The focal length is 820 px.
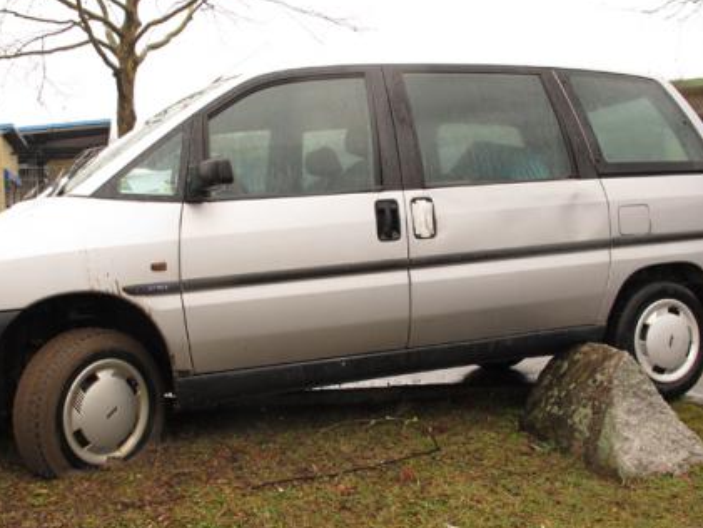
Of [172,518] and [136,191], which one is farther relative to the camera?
[136,191]

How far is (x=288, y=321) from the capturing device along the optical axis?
3.93 meters

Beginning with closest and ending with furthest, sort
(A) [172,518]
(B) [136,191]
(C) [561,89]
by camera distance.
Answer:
(A) [172,518] → (B) [136,191] → (C) [561,89]

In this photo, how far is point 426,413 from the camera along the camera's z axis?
4733 mm

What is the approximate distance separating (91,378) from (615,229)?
115 inches

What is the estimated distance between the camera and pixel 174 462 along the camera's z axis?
3850mm

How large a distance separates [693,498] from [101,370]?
2631 millimetres

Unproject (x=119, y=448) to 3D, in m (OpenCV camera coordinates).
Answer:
(-1.07, 0.85, 3.77)

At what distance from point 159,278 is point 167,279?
0.04 m

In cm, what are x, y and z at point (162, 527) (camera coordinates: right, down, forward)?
(-73, 101, 314)

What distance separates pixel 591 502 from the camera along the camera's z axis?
3.50 m

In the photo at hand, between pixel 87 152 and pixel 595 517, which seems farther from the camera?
pixel 87 152

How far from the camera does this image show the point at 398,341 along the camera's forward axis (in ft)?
13.9

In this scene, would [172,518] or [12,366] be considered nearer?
[172,518]

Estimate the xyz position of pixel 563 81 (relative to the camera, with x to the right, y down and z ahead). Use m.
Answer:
(1.22, -1.06, 4.83)

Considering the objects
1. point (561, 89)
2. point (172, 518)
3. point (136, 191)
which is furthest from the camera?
point (561, 89)

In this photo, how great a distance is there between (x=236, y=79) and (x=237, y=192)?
2.07 ft

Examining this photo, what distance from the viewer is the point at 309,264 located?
3925mm

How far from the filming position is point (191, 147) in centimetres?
390

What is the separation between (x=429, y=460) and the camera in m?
3.94

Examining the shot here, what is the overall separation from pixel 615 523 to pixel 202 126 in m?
2.52

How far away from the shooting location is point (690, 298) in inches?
198

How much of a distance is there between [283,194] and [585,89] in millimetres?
2060
